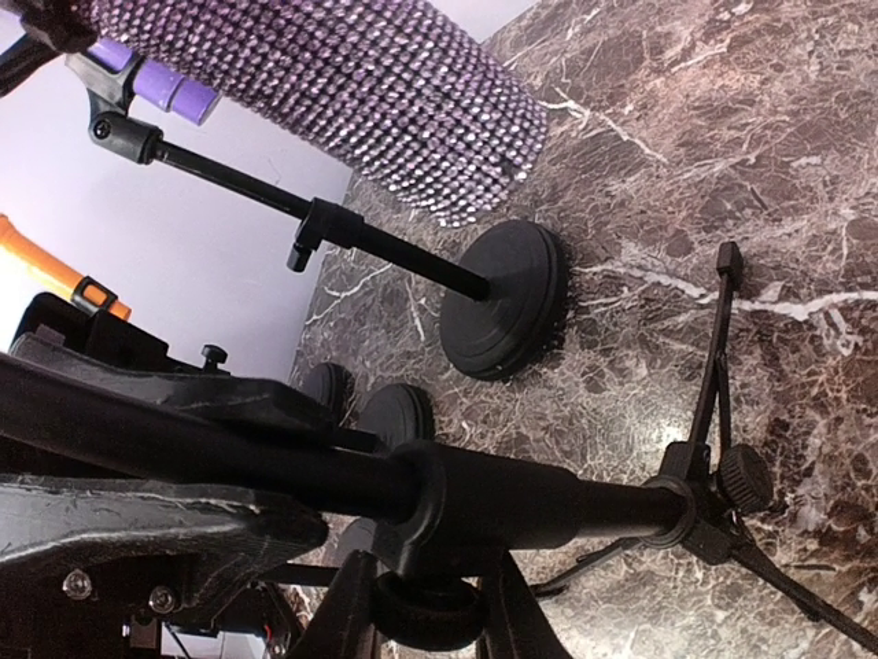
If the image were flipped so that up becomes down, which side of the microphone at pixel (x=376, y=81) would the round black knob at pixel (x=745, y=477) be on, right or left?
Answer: right
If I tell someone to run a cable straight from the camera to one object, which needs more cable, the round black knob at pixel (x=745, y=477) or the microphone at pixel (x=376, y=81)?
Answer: the round black knob
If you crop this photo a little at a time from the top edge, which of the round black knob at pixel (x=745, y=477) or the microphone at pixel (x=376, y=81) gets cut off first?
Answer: the microphone
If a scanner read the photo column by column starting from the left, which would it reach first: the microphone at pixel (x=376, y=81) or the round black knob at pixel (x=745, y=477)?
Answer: the microphone
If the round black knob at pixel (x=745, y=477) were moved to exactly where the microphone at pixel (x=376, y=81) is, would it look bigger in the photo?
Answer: yes
